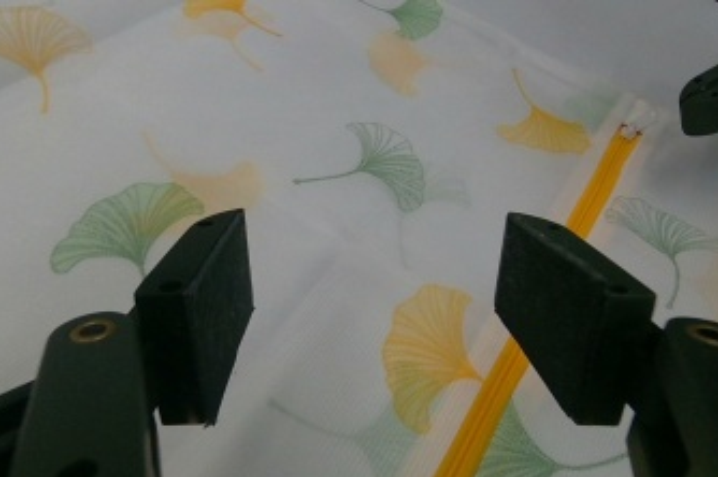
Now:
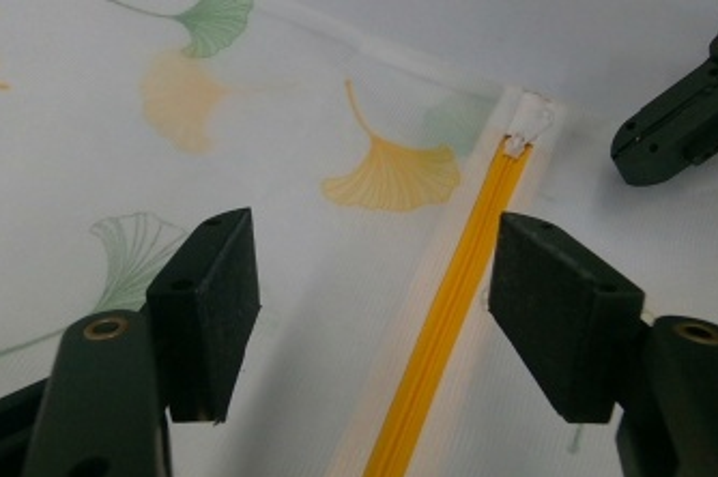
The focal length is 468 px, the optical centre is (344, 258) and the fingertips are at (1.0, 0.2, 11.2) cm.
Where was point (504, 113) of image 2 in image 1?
[622, 109]
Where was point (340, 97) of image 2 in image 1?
[509, 78]
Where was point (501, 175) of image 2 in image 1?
[618, 148]
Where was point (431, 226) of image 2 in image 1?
[571, 167]
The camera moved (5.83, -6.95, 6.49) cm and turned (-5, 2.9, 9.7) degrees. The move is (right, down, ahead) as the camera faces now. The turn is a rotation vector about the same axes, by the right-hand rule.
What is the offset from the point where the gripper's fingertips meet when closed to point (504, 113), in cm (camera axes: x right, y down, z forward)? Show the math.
In image 1: (622, 109)
Lens distortion: small
Corrected for the turn = (622, 109) rotated by (5, -2.9, -9.7) degrees = (568, 24)
Parallax in y = 24 - 113 = -89 px
Pixels from centre = 24 - 258 = -234 px
Depth = (focal length * move down - pixels from centre * move ahead) / parallax = (468 * (-6.95) - (-234) * 6.49) / (-89) = (-3252.6 - (-1518.66)) / (-89) = -1733.94 / (-89) = 19.5 cm
Right of the camera = (x - centre x) * depth / focal length = (504 - 344) * 19.5 / 468 = 6.7 cm
Down from the camera = (y - centre y) * depth / focal length = (113 - 258) * 19.5 / 468 = -6.0 cm
Offset = (right, down, depth) - fingertips = (6.7, -6.0, 19.5) - (1.0, 0.2, 11.2) = (5.7, -6.2, 8.3) cm
Would closing now pinch that exact spot? no
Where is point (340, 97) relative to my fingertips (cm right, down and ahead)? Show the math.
In image 1: (509, 78)
Lens distortion: small
Corrected for the turn = (509, 78) rotated by (5, -2.9, -9.7) degrees = (452, 8)
Parallax in x = 452 - 340 = 112 px
Pixels from centre = 452 - 344 = 108 px
Depth = (focal length * move right - pixels from centre * move ahead) / parallax = (468 * 5.83 - 108 * 6.49) / 112 = (2728.44 - 700.92) / 112 = 2027.52 / 112 = 18.1 cm
Right of the camera = (x - centre x) * depth / focal length = (340 - 344) * 18.1 / 468 = -0.2 cm
Down from the camera = (y - centre y) * depth / focal length = (97 - 258) * 18.1 / 468 = -6.2 cm
Offset = (right, down, depth) - fingertips = (-0.2, -6.2, 18.1) - (1.0, 0.2, 11.2) = (-1.2, -6.4, 6.9) cm
Would closing now pinch that exact spot? no
